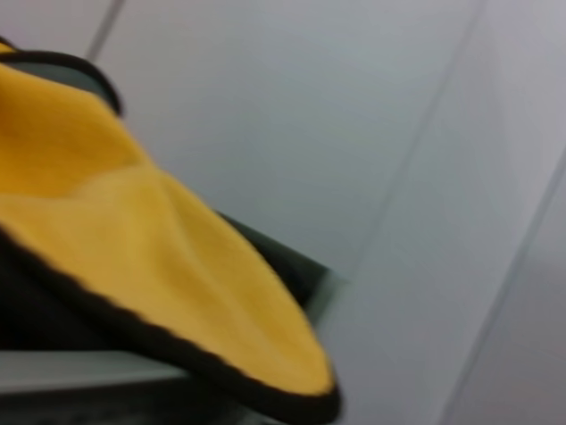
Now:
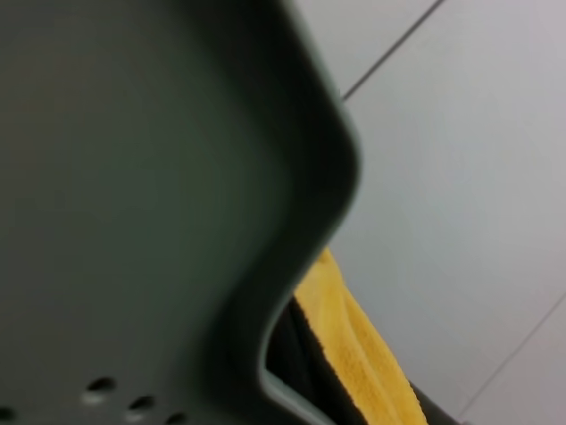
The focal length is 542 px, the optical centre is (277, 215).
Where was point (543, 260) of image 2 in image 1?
[418, 96]
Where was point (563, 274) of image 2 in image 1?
[440, 104]
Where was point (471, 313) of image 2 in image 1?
[363, 167]
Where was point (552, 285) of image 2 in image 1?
[431, 118]
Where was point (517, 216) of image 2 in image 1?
[384, 60]
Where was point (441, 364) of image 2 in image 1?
[346, 222]
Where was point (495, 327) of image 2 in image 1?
[387, 173]
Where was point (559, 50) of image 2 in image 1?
out of view
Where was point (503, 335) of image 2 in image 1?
[396, 178]
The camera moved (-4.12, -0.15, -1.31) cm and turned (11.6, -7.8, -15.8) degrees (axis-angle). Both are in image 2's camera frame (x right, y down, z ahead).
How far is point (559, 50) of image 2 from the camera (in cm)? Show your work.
Same point in image 1: out of view, so can't triangulate
Depth by eye ~ 56.1 cm
